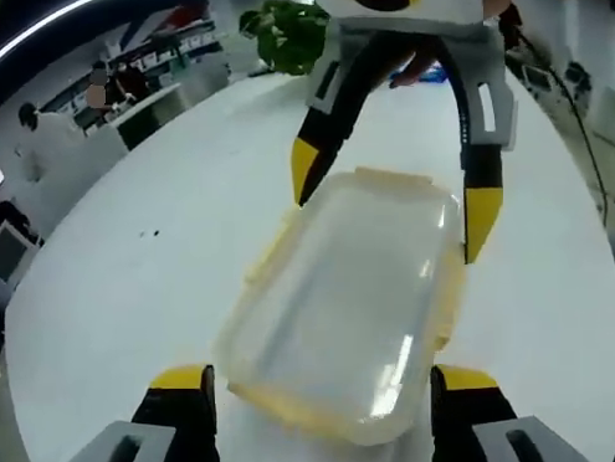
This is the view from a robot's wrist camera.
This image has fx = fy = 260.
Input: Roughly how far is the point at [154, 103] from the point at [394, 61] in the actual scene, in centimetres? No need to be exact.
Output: 343 cm
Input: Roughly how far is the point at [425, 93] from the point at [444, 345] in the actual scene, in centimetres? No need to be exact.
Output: 57 cm
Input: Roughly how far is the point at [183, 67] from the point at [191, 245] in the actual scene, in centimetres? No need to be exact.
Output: 404 cm
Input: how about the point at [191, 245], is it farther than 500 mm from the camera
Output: No
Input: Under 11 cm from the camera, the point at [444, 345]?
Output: No
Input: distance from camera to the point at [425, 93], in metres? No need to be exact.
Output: 0.51 m
